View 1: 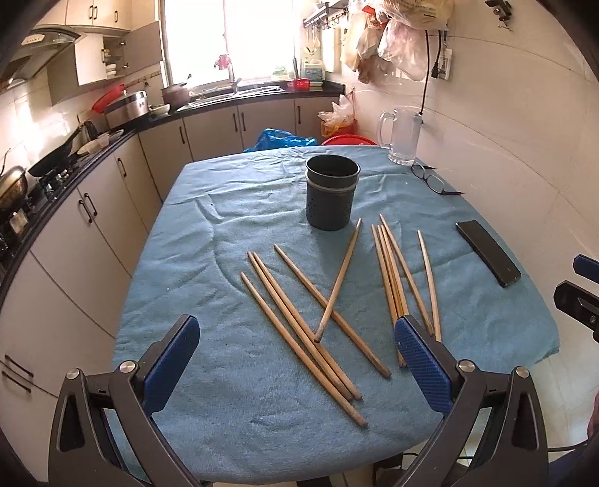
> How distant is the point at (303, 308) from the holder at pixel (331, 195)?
Around 6 inches, point to point.
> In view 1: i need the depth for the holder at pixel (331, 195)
Estimated at 13 inches.
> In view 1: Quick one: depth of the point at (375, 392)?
Depth: 7 inches.
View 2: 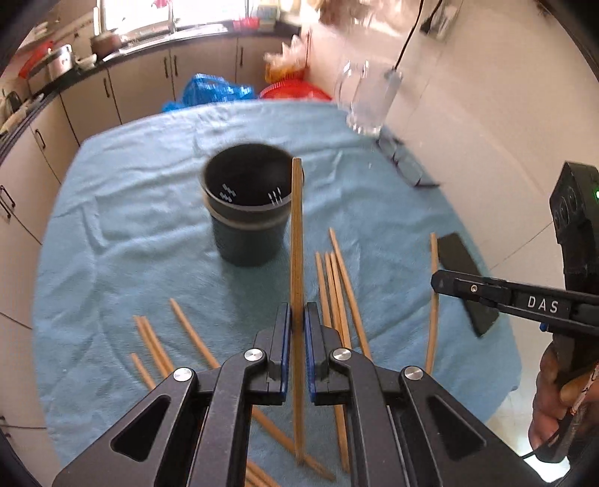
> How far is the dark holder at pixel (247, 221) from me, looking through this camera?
Estimated at 7 inches.
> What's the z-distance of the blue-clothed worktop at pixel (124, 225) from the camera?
9 inches, roughly.
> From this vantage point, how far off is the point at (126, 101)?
32 inches or so.
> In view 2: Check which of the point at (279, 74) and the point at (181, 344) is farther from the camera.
the point at (279, 74)
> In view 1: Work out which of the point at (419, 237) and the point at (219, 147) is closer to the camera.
Pretty sure it's the point at (419, 237).
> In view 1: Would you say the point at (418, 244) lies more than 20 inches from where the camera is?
no
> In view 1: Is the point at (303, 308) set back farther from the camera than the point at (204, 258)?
no
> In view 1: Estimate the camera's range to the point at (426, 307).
It's 10 inches away.
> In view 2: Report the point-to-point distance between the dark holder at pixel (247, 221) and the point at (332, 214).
It comes to 6 inches.
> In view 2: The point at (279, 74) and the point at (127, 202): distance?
Roughly 40 inches in a straight line.
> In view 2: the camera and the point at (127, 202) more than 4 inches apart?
yes
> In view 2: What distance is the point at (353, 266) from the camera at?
It's about 10 inches away.
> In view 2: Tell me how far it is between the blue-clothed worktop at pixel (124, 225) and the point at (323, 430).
It's about 13 inches.
